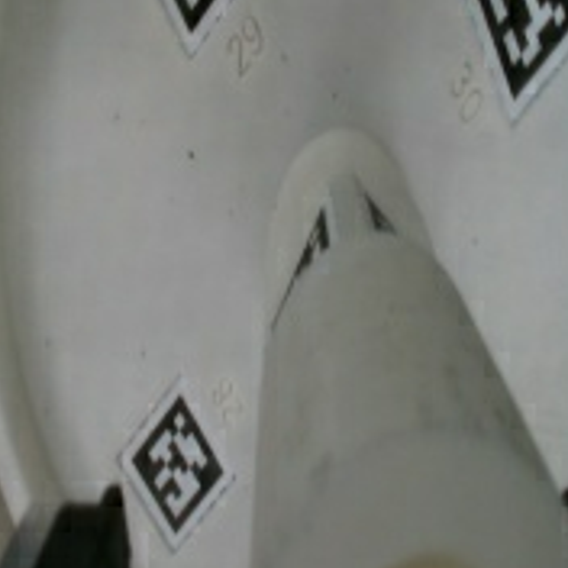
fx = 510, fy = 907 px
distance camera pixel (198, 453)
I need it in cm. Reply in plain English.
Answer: The camera is separated from pixel (198, 453) by 15.9 cm.
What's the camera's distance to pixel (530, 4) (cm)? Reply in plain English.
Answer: From where the picture was taken, pixel (530, 4) is about 13.2 cm away.
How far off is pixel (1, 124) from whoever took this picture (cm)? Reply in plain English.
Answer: The distance from the camera to pixel (1, 124) is 13.6 cm.
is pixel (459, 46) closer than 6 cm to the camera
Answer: no
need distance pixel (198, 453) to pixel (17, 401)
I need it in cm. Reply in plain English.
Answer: Pixel (17, 401) lies at a distance from pixel (198, 453) of about 5.1 cm.
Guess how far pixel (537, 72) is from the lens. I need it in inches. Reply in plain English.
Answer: The estimated depth of pixel (537, 72) from the camera is 5.3 in.
